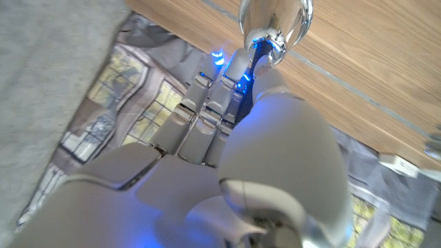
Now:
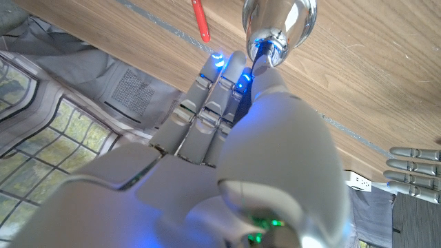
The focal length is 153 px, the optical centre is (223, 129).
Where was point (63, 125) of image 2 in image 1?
[164, 99]
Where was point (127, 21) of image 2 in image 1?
[217, 22]
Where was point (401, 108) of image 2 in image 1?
out of view
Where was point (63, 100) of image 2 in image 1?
[164, 82]
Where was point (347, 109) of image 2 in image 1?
[404, 100]
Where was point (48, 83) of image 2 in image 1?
[154, 69]
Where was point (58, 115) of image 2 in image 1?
[161, 92]
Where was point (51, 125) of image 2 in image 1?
[156, 100]
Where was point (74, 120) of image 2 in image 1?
[171, 96]
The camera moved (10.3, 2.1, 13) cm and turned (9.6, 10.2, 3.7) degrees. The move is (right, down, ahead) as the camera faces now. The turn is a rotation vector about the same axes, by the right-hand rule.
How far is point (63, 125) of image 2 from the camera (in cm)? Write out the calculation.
In image 1: (164, 99)
Lens distortion: small
Corrected for the turn = (164, 99) rotated by (-9.6, -10.2, -3.7) degrees = (130, 129)
Parallax in x = 130 - 63 = 67 px
Pixels from centre = 130 - 223 = -93 px
Depth = (focal length × move right - pixels from centre × move ahead) / parallax = (153 × 10.3 - (-93) × 13) / 67 = (1575.9 - (-1209)) / 67 = 2784.9 / 67 = 41.6 cm
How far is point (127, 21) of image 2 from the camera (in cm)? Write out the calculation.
In image 1: (217, 22)
Lens distortion: small, but non-square pixels can throw off triangulation
Estimated depth ≈ 34.7 cm
